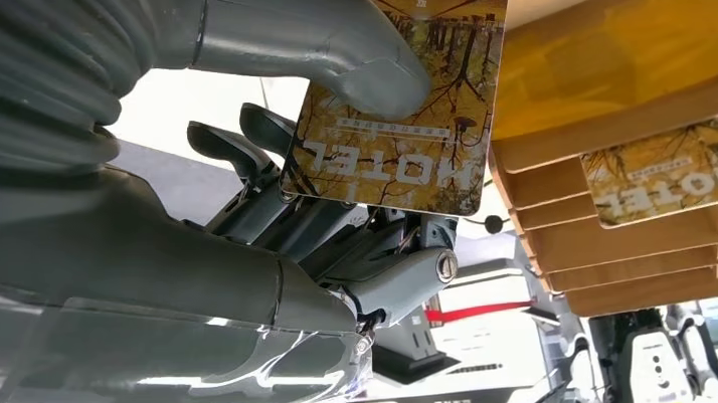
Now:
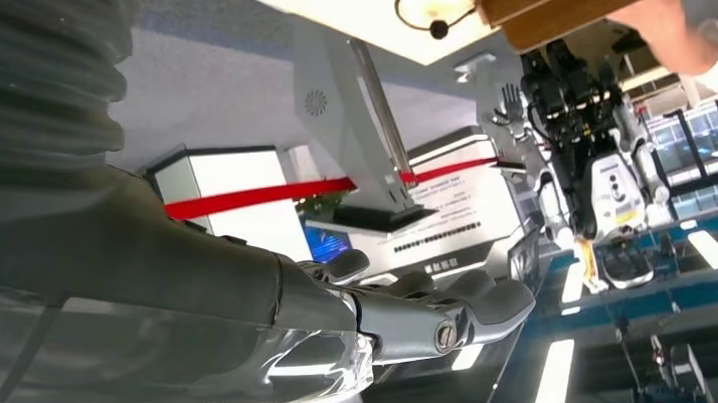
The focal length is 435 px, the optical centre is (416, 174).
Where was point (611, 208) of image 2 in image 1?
[654, 395]
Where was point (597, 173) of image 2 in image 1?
[639, 349]
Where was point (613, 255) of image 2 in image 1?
out of view
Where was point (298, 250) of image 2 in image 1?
hidden
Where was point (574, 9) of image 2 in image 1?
[643, 289]
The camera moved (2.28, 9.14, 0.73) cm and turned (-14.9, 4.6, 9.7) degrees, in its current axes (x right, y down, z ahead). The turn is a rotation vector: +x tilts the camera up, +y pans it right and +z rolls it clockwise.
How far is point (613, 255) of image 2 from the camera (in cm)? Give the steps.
Match in image 1: out of view, so can't triangulate
Estimated depth ≈ 212.1 cm
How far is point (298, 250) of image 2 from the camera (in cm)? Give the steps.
Match in image 1: hidden, so can't triangulate
Estimated depth ≈ 383.8 cm
